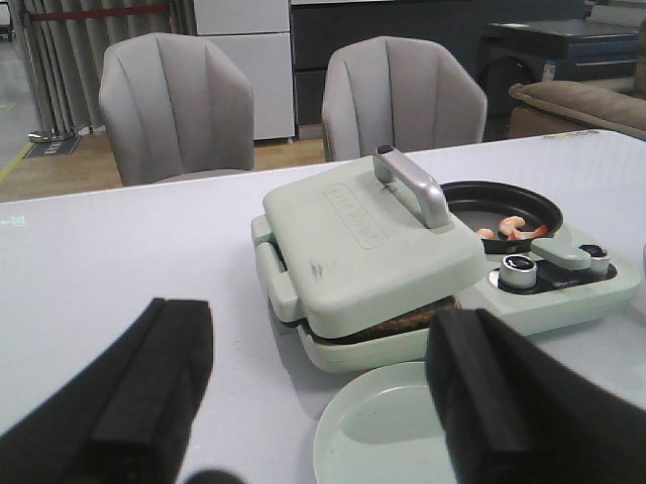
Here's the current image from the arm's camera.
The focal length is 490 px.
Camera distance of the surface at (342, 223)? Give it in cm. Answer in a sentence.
It's roughly 50 cm from the lens.
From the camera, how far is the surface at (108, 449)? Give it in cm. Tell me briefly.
7 cm.
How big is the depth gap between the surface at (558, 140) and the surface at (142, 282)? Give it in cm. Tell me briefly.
Roughly 45 cm farther from the camera.
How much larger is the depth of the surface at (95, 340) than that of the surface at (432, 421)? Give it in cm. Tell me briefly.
Around 11 cm, I think.
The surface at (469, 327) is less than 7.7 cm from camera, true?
No.
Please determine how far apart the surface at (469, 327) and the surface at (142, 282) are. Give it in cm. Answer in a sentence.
I get 58 cm.
